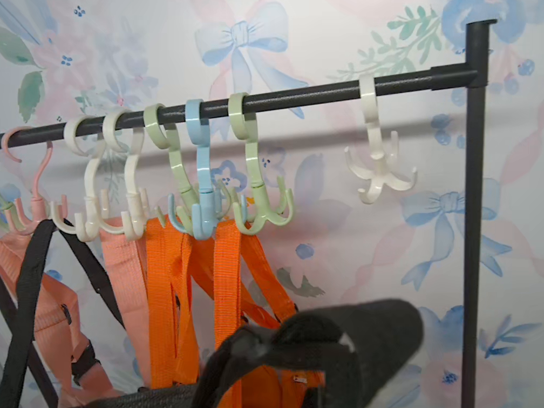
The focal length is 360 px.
- Are the camera and the point at (405, 130) less than 30 cm apart? Return a boolean.
- False
- Give me the range from the camera to the point at (478, 156). Answer in cm. Round it.
- It's 31 cm away.
- If I drew a straight line from the point at (525, 26) to the point at (408, 241), how long would it be? Answer in cm. Round it.
- Around 32 cm.
- Would you say the point at (525, 26) or the point at (436, 212) is farther from the camera?
- The point at (436, 212) is deeper.
- What's the z-distance of the point at (449, 53) from the camera? Answer in cm. Round it.
- Looks like 46 cm.
- Give me the depth of the point at (408, 241). Answer in cm. Round it.
- Estimated at 55 cm.
